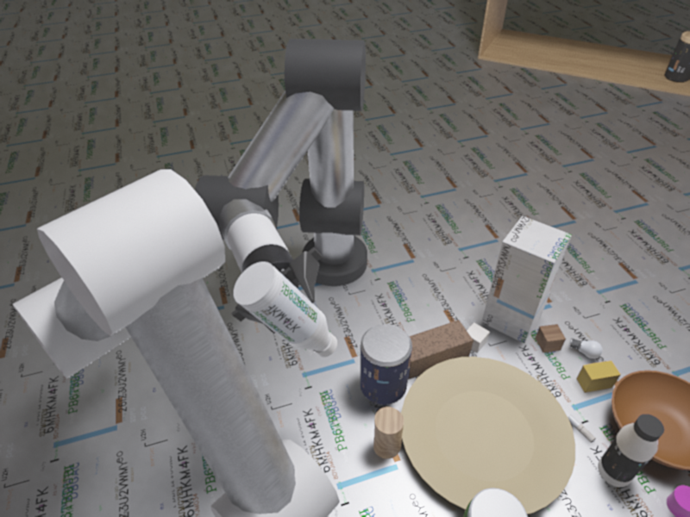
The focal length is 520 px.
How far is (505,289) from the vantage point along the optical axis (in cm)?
82.1

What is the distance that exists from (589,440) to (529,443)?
0.282 ft

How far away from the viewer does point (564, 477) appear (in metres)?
0.682

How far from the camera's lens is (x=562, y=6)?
6.758ft

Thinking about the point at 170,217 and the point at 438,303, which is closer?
the point at 170,217

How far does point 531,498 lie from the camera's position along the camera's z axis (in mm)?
667

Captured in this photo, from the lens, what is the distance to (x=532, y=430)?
74.8 centimetres

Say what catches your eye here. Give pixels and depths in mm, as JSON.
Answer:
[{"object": "bowl", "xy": [661, 403], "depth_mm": 774}, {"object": "box", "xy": [438, 346], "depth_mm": 802}, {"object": "can", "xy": [385, 364], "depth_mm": 712}, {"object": "cube", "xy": [550, 338], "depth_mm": 834}]

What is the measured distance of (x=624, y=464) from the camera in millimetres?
656

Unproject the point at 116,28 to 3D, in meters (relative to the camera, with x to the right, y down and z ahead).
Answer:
(-0.868, -0.871, 1.954)

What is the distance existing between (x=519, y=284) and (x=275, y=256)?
0.395m

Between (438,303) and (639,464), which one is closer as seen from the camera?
(639,464)

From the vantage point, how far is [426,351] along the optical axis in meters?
0.795

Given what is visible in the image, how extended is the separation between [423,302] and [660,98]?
108.9 centimetres

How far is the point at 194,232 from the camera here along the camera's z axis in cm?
37.8

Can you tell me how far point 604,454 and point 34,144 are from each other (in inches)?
57.17

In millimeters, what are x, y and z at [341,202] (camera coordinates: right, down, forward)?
(-5, -95, 863)

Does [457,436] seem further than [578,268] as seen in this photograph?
No
